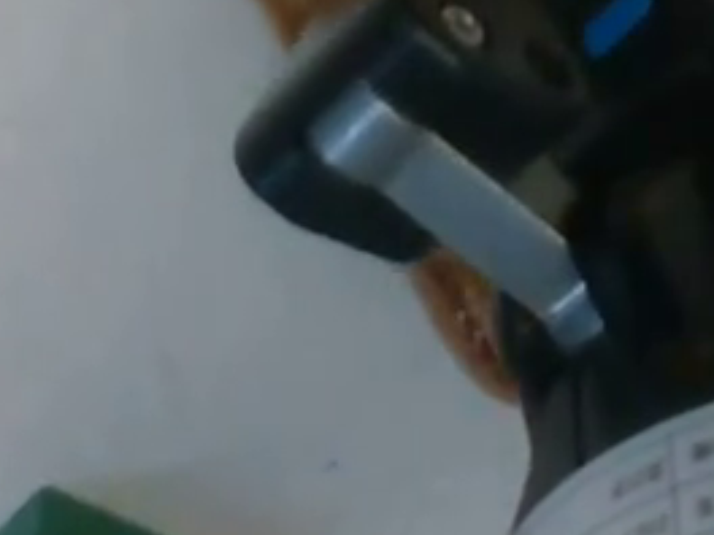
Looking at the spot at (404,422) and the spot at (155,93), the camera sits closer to the spot at (155,93).
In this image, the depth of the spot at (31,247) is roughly 41.9cm.
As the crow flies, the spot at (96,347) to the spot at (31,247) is 3.6cm.
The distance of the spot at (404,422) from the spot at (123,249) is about 9.7cm.
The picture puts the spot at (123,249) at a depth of 42.1cm.
